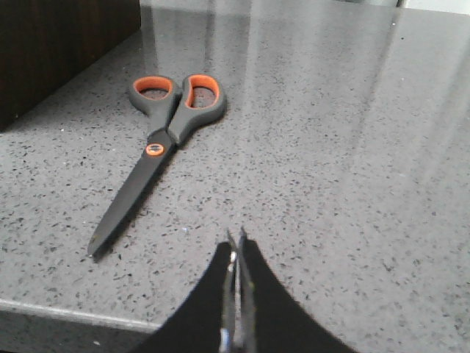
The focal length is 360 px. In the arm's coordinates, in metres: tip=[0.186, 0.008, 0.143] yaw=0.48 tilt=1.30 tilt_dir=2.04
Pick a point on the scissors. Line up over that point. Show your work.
Scissors: at (165, 125)
Where the gripper would land: (236, 332)
Offset right in the image ≈ -0.047 m
Offset up in the image ≈ 0.142 m
Image right, in the arm's axes = (cos(yaw), sin(yaw)) = (cos(0.48), sin(0.48)) = (0.887, 0.462)
Image up, in the arm's axes = (-sin(yaw), cos(yaw)) = (-0.462, 0.887)
Move = offset right × image right + offset up × image up = -0.047 × (0.887, 0.462) + 0.142 × (-0.462, 0.887) = (-0.107, 0.104) m
New position = tip + move = (0.186, 0.008) + (-0.107, 0.104) = (0.079, 0.112) m
Length of the move = √((-0.107)² + 0.104²) = 0.149 m
Lined up before the move (within 0.02 m)? 0.149 ≥ 0.02, so no
